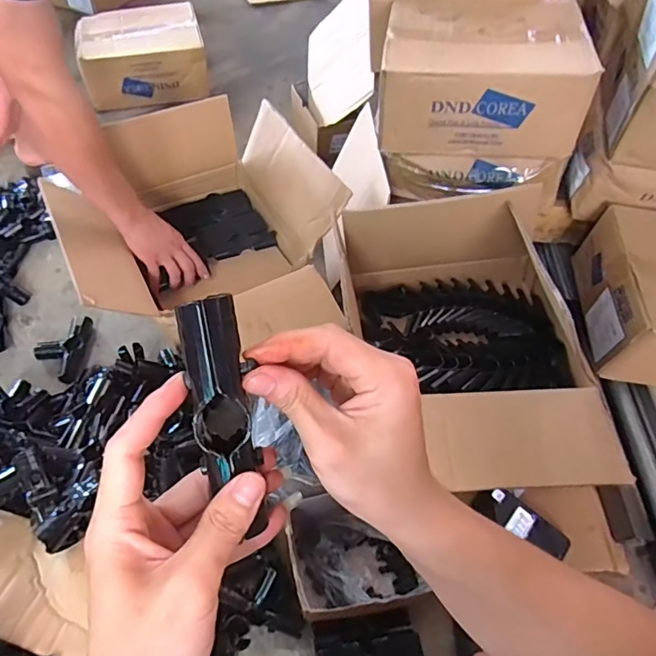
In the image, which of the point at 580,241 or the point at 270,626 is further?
the point at 580,241

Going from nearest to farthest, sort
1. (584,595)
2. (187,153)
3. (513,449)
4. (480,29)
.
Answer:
1. (584,595)
2. (513,449)
3. (480,29)
4. (187,153)

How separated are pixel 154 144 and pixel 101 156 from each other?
204 mm

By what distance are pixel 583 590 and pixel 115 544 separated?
28.0cm

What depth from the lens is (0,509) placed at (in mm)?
658

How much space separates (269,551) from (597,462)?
452 millimetres

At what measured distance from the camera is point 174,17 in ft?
4.806

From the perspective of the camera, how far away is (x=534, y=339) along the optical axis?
0.808 meters

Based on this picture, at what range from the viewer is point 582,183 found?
38.10 inches

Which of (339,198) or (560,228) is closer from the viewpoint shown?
(339,198)

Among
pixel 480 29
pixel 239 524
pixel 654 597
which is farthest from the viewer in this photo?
pixel 480 29

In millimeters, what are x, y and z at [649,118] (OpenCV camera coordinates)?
(501, -326, 836)

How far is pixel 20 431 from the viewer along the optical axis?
28.19 inches

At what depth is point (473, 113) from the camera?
85.3 cm

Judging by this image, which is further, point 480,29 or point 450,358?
point 480,29

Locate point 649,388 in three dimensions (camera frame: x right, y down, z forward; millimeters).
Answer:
(533, 102, 875)

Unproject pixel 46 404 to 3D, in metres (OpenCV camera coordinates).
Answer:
(-0.459, 0.125, 0.813)

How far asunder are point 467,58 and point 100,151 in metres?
0.600

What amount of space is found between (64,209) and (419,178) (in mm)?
627

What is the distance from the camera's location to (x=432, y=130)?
87.9 centimetres

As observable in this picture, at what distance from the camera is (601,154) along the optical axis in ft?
3.049

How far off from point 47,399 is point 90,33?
1126 millimetres

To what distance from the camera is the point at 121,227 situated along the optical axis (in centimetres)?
90.4
